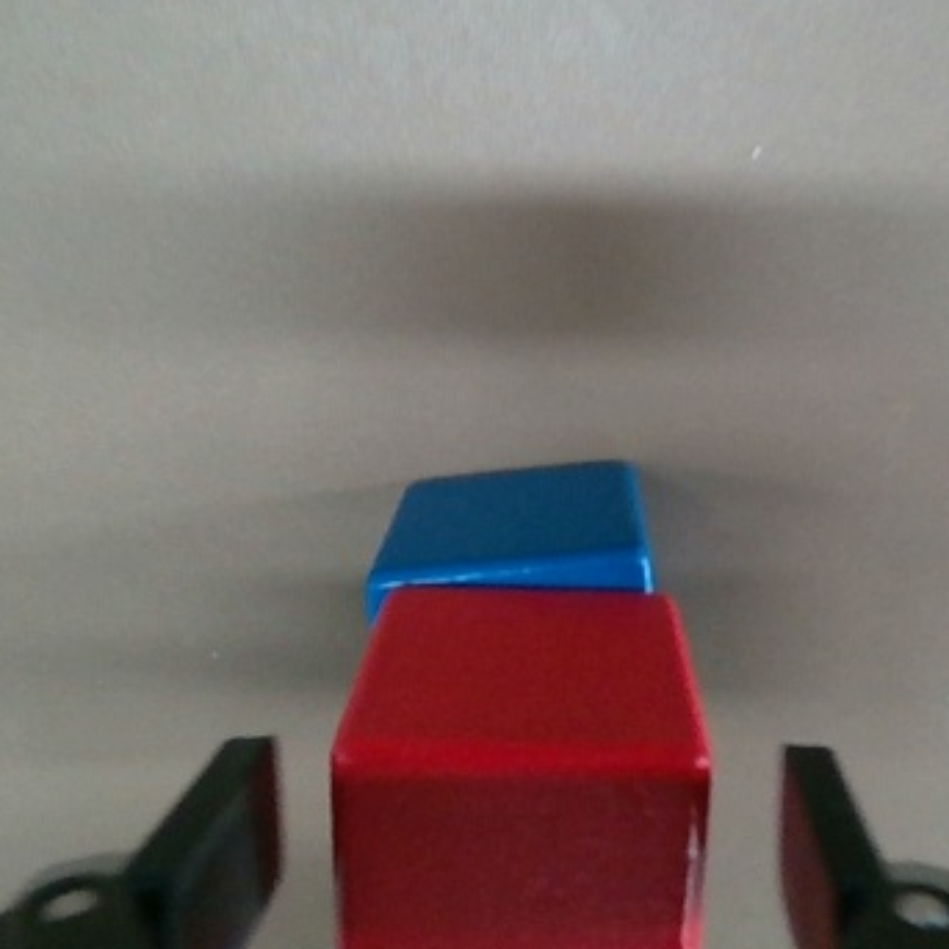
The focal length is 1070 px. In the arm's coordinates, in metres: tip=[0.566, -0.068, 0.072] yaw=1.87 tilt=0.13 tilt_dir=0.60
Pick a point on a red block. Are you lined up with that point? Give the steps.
Red block: at (521, 853)
Going straight down, the gripper lands at: (536, 787)
Offset right in the picture: about -0.001 m
Offset up in the picture: about 0.007 m (measured parallel to the ground, though from here the point appears below the landing spot)
Picture right, in the arm's axes = (cos(yaw), sin(yaw)) = (cos(1.87), sin(1.87)) = (-0.295, 0.956)
Picture up, in the arm's axes = (-sin(yaw), cos(yaw)) = (-0.956, -0.295)
Move = offset right * picture right + offset up * picture up = -0.001 * (-0.295, 0.956) + 0.007 * (-0.956, -0.295) = (-0.006, -0.003) m
Goal = tip + move = (0.566, -0.068) + (-0.006, -0.003) = (0.560, -0.071) m
Length of the move = sqrt((-0.006)^2 + (-0.003)^2) = 0.007 m
Lined up (within 0.02 m)? 0.007 < 0.02, so yes
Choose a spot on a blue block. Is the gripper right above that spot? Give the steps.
Blue block: at (516, 535)
Going straight down, the gripper lands at: (536, 787)
Offset right in the picture: about -0.003 m
Offset up in the picture: about 0.027 m
Picture right, in the arm's axes = (cos(yaw), sin(yaw)) = (cos(1.87), sin(1.87)) = (-0.295, 0.956)
Picture up, in the arm's axes = (-sin(yaw), cos(yaw)) = (-0.956, -0.295)
Move = offset right * picture right + offset up * picture up = -0.003 * (-0.295, 0.956) + 0.027 * (-0.956, -0.295) = (-0.025, -0.011) m
Goal = tip + move = (0.566, -0.068) + (-0.025, -0.011) = (0.541, -0.079) m
Length of the move = sqrt((-0.025)^2 + (-0.011)^2) = 0.027 m
Lined up (within 0.02 m)? 0.027 >= 0.02, so no
